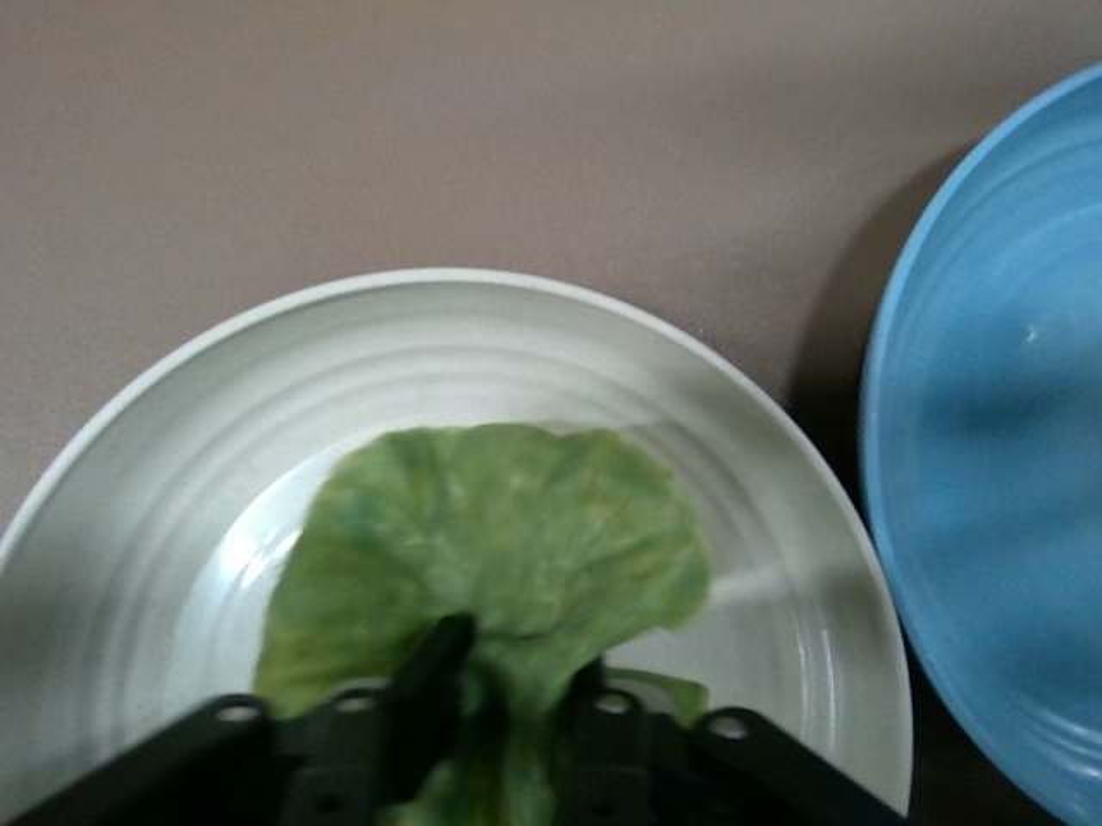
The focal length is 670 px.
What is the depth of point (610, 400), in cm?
15.8
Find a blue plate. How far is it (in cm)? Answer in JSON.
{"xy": [982, 400], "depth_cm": 17.4}
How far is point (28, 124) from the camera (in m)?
0.16
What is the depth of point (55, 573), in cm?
13.7
